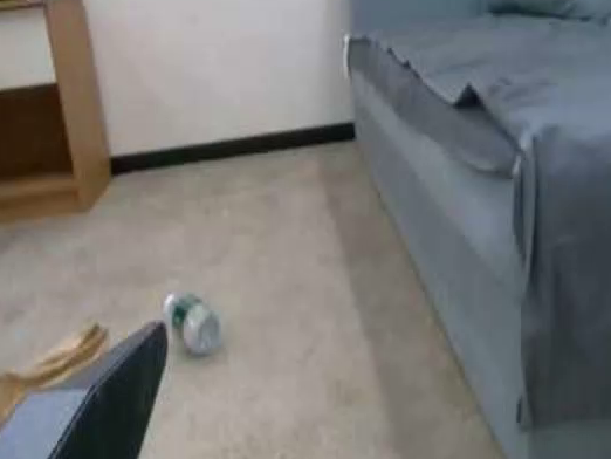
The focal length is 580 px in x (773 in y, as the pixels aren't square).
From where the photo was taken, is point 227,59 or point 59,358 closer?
point 59,358

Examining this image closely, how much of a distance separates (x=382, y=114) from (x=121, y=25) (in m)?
1.113

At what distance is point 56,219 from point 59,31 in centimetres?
38.1

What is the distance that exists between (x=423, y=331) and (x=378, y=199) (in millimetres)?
575

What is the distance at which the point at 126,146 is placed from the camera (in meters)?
1.949

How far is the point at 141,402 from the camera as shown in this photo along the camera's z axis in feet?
0.348

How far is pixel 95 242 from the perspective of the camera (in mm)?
1440

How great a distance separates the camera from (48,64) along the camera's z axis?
156.2 centimetres

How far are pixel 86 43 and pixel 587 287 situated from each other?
1678 millimetres

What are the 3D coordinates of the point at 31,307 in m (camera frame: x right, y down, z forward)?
(-0.535, 0.116, 1.173)

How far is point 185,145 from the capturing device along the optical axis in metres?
1.962

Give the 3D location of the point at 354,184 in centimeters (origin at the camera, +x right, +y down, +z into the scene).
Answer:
(13.7, -9.1, 158.1)

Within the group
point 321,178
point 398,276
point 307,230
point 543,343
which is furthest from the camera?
point 321,178

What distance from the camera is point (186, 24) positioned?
187.7 centimetres

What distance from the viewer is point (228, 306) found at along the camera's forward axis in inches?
41.85

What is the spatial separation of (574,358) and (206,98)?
160.4 cm

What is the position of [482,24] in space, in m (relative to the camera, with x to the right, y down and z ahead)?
(0.416, -0.359, 1.328)

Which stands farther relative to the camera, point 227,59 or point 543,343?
point 227,59

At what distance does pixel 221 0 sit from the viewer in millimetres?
1868

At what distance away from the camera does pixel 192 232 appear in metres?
1.420

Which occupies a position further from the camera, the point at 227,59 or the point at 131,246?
the point at 227,59

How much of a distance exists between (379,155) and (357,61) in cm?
25.3

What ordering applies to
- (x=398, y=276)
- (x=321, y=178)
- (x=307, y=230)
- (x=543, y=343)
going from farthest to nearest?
(x=321, y=178) → (x=307, y=230) → (x=398, y=276) → (x=543, y=343)
